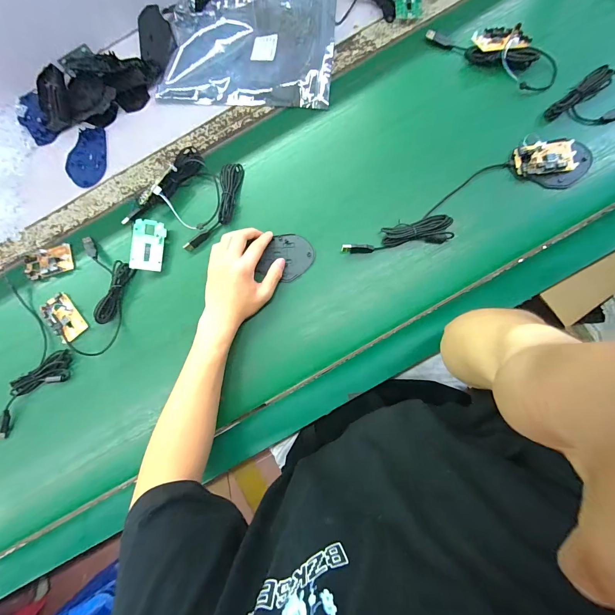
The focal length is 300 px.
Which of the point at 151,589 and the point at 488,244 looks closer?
the point at 151,589

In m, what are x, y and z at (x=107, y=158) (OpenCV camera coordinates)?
(-0.356, -0.264, 0.527)

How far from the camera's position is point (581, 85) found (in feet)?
1.509

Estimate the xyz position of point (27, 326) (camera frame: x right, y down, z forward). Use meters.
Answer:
(-0.469, 0.032, 0.497)

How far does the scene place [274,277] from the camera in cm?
44.3

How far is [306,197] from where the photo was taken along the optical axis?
1.606 ft

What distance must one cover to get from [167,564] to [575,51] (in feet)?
3.096

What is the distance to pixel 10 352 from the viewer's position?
494 mm

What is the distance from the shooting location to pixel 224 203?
477mm

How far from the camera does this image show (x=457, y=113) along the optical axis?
18.87 inches

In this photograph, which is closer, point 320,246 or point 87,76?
point 320,246

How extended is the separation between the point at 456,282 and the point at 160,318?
0.474 metres

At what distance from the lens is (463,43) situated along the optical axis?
48.7cm

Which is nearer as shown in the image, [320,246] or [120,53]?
[320,246]

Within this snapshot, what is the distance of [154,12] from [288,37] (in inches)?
10.12

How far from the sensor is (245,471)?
1172 millimetres

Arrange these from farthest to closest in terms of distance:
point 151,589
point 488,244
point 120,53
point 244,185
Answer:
1. point 120,53
2. point 244,185
3. point 488,244
4. point 151,589

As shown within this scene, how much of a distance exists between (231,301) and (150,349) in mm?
177

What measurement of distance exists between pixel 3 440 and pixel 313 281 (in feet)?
1.865

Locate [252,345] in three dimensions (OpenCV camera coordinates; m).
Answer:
(-0.084, 0.059, 0.454)

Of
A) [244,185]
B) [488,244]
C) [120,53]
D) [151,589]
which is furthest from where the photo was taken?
[120,53]

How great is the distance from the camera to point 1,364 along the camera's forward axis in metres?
0.494

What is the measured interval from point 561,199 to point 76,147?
2.670ft
